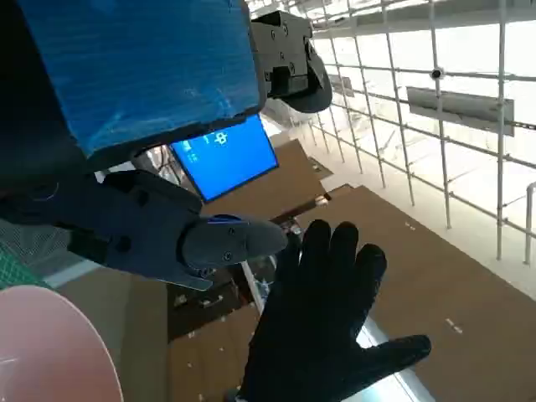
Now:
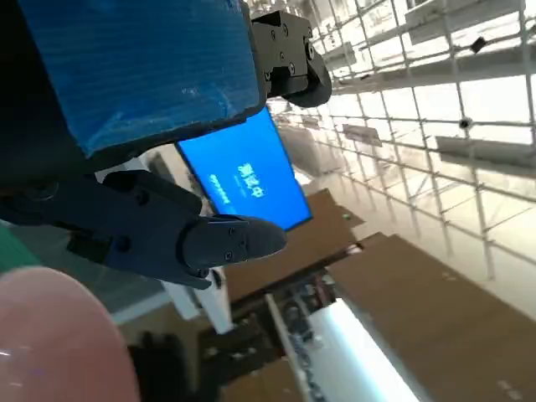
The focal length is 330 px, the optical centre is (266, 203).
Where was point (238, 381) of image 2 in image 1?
[207, 327]
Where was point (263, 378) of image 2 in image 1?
[231, 324]
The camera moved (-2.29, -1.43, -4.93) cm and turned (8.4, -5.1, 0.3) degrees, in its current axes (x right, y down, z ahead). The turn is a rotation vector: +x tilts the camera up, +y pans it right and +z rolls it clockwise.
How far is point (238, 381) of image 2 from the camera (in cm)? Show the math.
In image 1: (207, 327)
Lens distortion: small
Without the rotation = (207, 327) rotated by (-8.4, 5.1, -0.3) degrees = (235, 384)
Disparity in x = 235 − 238 = -3 px, too small to triangulate
Estimated depth ≈ 250.0 cm
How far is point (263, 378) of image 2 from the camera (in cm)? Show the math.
In image 1: (231, 324)
Lens distortion: small
Without the rotation = (231, 324) rotated by (-8.4, 5.1, -0.3) degrees = (260, 382)
Disparity in y = 382 − 378 = 4 px, too small to triangulate
Estimated depth ≈ 246.8 cm
